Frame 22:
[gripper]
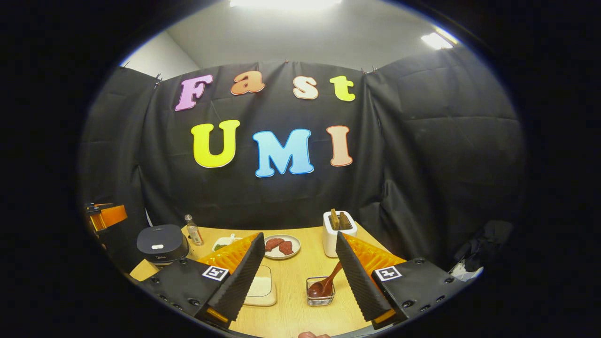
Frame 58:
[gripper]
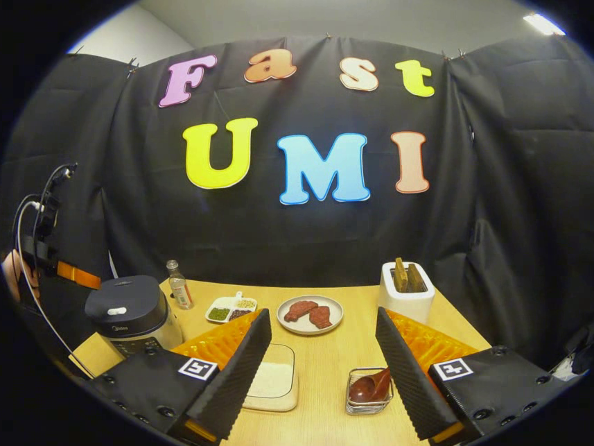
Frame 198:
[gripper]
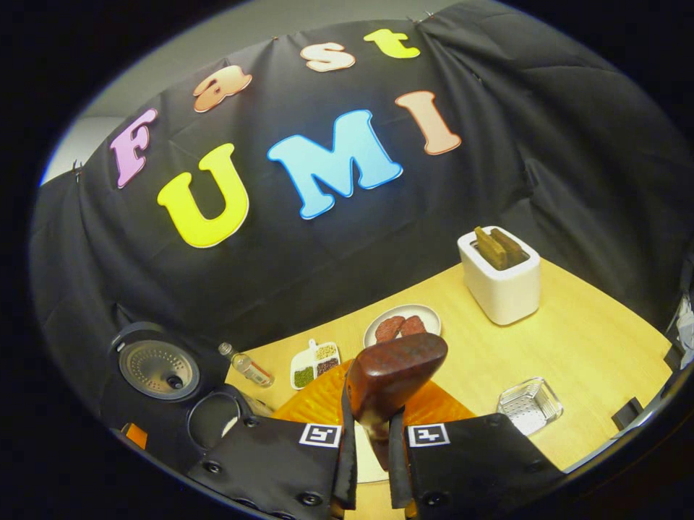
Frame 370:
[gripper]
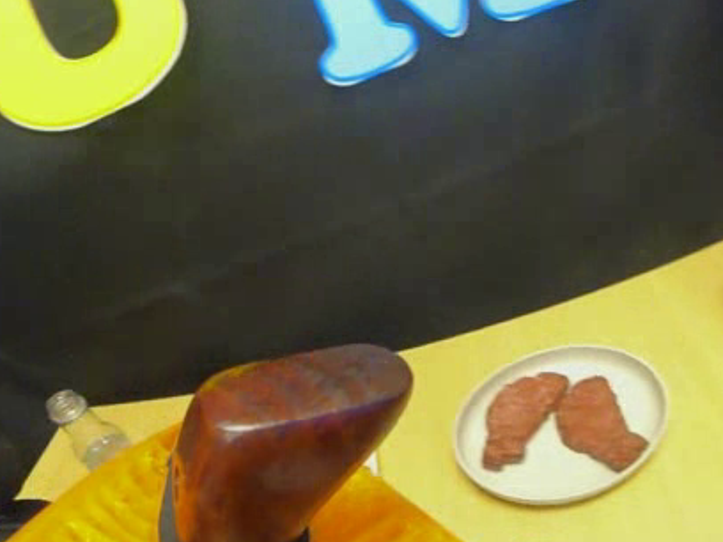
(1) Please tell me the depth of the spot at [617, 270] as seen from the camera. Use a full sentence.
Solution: The spot at [617, 270] appears at a camera distance of 78 cm.
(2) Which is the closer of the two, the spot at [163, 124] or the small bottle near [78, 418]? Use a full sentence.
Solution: For the spot at [163, 124] versus the small bottle near [78, 418], closer to the camera is the small bottle near [78, 418].
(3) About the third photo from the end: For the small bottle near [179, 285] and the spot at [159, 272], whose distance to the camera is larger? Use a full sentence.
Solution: In terms of distance to the camera, between the small bottle near [179, 285] and the spot at [159, 272] the larger belongs to the spot at [159, 272].
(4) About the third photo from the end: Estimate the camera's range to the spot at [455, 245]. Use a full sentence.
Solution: The spot at [455, 245] has a depth from the camera of 87 cm.
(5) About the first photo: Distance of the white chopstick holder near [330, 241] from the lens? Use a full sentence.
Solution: The camera depth at the white chopstick holder near [330, 241] is 54 cm.
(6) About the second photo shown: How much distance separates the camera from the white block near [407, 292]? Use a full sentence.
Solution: Along the camera's viewing axis, the white block near [407, 292] is 49 cm out.
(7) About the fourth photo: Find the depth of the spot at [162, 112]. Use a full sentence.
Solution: The spot at [162, 112] lies at roughly 61 cm from the camera.
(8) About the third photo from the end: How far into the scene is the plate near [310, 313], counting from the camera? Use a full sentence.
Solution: The image puts the plate near [310, 313] at a depth of 65 cm.
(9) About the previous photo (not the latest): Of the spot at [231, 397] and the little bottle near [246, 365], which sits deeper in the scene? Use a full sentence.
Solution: Between the spot at [231, 397] and the little bottle near [246, 365], the one lying at greater depth is the little bottle near [246, 365].
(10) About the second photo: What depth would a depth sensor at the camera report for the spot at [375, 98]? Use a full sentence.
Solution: Along the camera's viewing axis, the spot at [375, 98] is 80 cm out.
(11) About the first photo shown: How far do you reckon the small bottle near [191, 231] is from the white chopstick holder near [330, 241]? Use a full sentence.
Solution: The estimated distance from the white chopstick holder near [330, 241] to the small bottle near [191, 231] is 67 cm.
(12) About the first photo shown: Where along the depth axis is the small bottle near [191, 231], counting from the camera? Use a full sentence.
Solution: From the lens, the small bottle near [191, 231] is about 55 cm away.
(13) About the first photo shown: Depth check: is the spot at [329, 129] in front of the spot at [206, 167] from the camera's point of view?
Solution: No
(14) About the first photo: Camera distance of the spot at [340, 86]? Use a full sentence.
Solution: In camera coordinates, the spot at [340, 86] has a depth of 101 cm.
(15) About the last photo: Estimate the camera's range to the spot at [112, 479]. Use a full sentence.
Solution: Relative to the camera, the spot at [112, 479] sits at a depth of 10 cm.
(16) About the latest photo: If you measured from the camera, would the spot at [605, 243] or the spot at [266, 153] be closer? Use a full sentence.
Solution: Looking at the spot at [605, 243] and the spot at [266, 153], what sits nearer the lens is the spot at [266, 153].
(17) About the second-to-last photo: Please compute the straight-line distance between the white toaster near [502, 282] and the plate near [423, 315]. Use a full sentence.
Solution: The distance separating the white toaster near [502, 282] and the plate near [423, 315] is roughly 26 cm.
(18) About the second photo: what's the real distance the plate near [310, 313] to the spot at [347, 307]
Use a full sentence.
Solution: The real-world distance between the plate near [310, 313] and the spot at [347, 307] is approximately 13 cm.
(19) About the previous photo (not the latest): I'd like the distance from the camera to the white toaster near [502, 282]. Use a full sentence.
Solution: In camera coordinates, the white toaster near [502, 282] has a depth of 37 cm.
